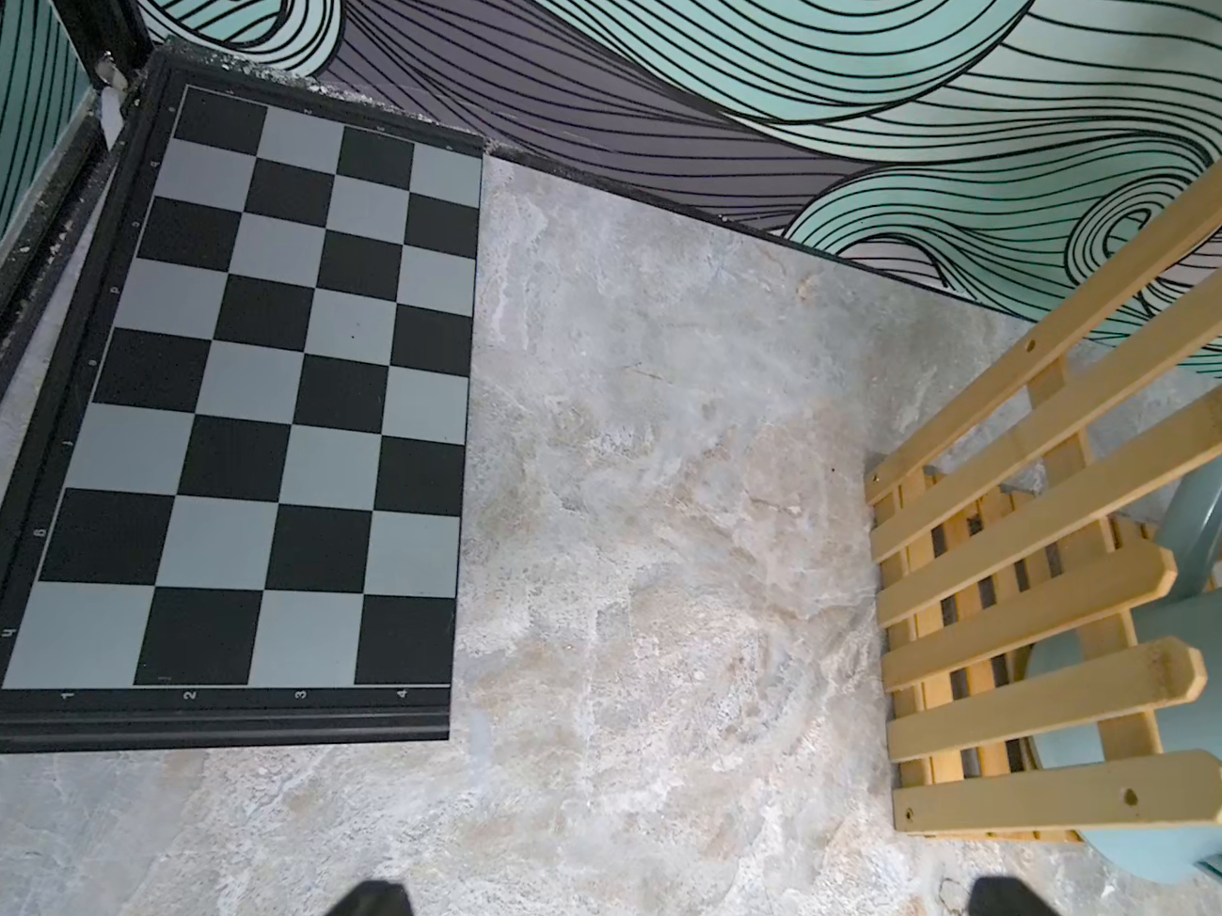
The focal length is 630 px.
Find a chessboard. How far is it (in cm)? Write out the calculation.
Location: (235, 396)
Edge pixels: (184, 746), (353, 105)
Span in the image = √((353 − 184)² + (746 − 105)²) = 663 px
Real span ≈ 31.5 cm
Distance = focal length × real span / span in the image = 630 × 31.5 / 663 = 29.9 cm
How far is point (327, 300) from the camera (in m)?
0.303
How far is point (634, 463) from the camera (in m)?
0.369
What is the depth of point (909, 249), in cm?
52.4
